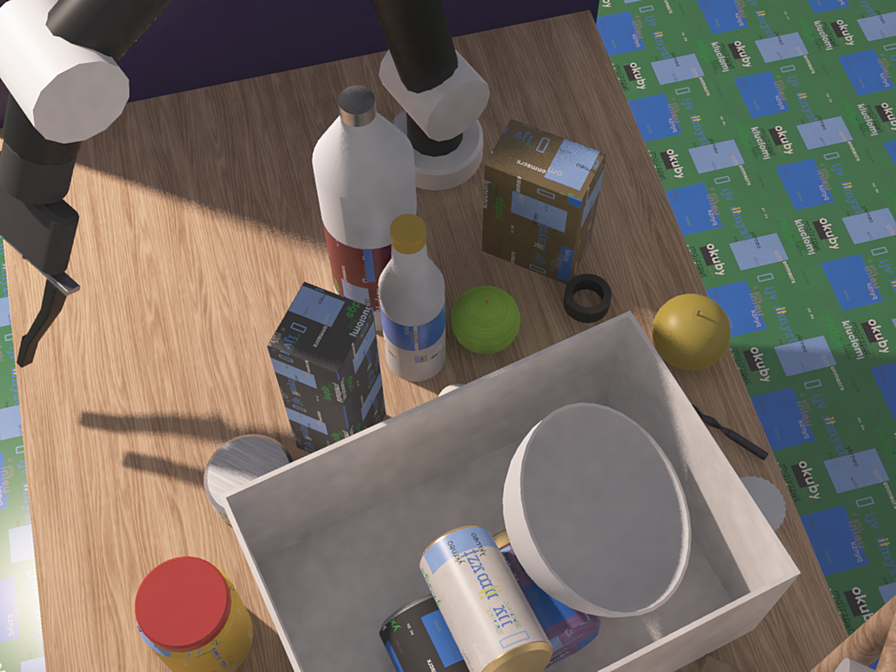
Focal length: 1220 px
the can @ <484, 603> depth (from camera) - 95.1cm
farther item, the spot at <411, 193> vs the spot at <128, 328> - The spot at <128, 328>
distance between the bowl @ <597, 512> and the can @ <484, 603> - 16.7cm
the spot at <316, 487> / the bottle @ <412, 304> distance - 18.1cm
